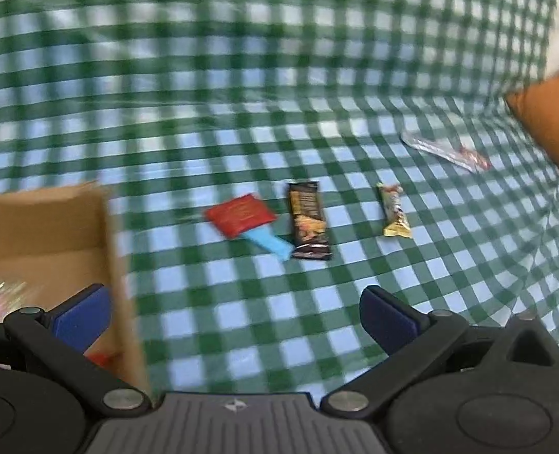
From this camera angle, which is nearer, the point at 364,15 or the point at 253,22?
the point at 253,22

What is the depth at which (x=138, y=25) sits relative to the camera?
47.2 centimetres

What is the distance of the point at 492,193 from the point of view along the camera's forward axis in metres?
0.633

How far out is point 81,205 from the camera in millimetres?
331

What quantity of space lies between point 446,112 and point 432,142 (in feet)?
0.374

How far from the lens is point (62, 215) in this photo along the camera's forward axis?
334 mm

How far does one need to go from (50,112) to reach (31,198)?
0.915 feet

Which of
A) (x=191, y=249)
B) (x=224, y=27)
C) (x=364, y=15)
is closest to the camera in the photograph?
(x=191, y=249)

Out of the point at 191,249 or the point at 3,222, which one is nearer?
the point at 3,222

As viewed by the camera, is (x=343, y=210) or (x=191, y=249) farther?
(x=343, y=210)

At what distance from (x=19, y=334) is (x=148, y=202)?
423mm

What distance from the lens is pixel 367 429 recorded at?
0.056 metres

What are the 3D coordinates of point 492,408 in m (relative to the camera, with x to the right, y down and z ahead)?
(0.039, 0.033, 0.056)

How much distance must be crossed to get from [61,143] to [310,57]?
1.414 feet

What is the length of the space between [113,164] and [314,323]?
1.148 ft

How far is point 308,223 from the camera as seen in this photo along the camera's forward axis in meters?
0.496

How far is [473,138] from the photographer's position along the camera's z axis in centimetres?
71.0

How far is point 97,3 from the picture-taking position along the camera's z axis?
427mm

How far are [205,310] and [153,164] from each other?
232 mm

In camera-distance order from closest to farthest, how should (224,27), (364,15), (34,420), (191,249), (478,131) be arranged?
(34,420)
(191,249)
(224,27)
(364,15)
(478,131)

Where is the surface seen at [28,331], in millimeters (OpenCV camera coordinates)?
(-60, 27, 76)

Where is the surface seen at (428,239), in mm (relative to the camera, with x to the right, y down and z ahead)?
(222, 21, 539)

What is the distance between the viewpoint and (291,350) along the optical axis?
40.2 cm
